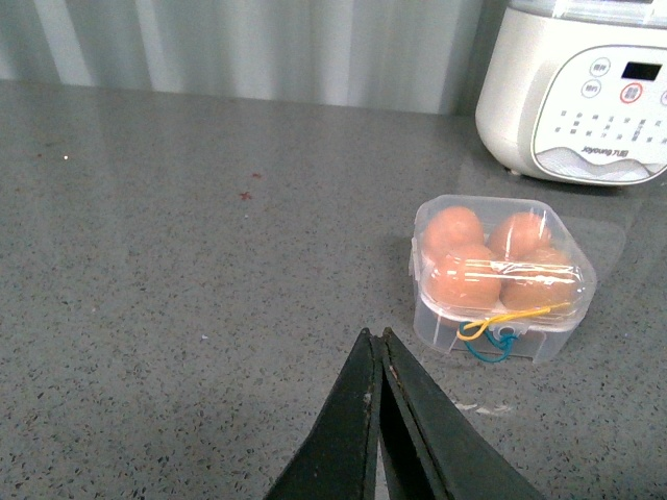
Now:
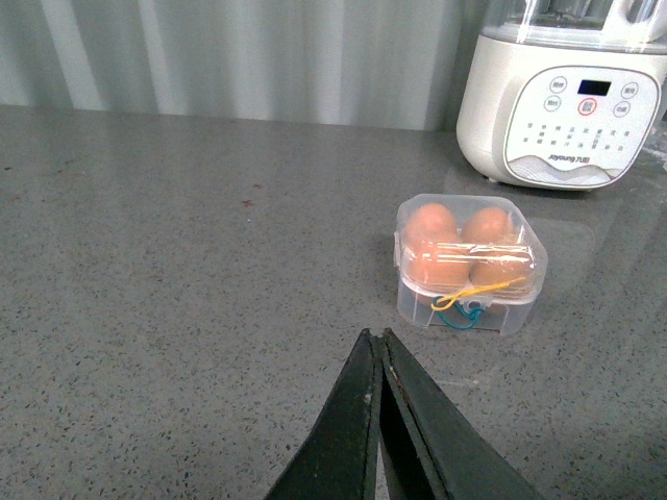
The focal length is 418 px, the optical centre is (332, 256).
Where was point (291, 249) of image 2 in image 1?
[293, 252]
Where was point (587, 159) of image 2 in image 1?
[625, 153]
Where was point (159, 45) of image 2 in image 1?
[152, 14]
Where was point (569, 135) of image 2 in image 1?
[607, 126]
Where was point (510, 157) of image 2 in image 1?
[538, 149]
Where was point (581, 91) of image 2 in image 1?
[625, 75]
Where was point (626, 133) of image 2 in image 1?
out of view
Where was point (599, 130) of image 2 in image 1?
[643, 120]
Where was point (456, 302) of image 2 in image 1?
[486, 329]
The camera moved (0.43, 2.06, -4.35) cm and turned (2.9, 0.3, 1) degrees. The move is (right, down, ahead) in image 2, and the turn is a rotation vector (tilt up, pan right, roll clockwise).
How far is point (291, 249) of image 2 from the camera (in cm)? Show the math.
Same point in image 1: (293, 252)
Lens distortion: small
Without the rotation = (293, 252) rotated by (-2.9, -0.3, -1) degrees = (291, 274)
Shift in y = 274 − 249 = 25 px
Pixels from centre = 274 − 256 = 18 px
Depth = (focal length × move down − pixels from centre × move ahead) / shift = (418 × 2.06 − 18 × (-4.35)) / 25 = (861.08 − (-78.3)) / 25 = 939.38 / 25 = 37.6 cm
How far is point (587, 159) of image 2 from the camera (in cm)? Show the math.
Same point in image 1: (625, 153)
Lens distortion: small
Without the rotation = (625, 153) rotated by (-2.9, -0.3, -1) degrees = (617, 171)
Shift in x = 617 − 587 = 30 px
Pixels from centre = 617 − 332 = 285 px
Depth = (focal length × move right − pixels from centre × move ahead) / shift = (418 × 0.43 − 285 × (-4.35)) / 30 = (179.74 − (-1239.75)) / 30 = 1419.49 / 30 = 47.3 cm
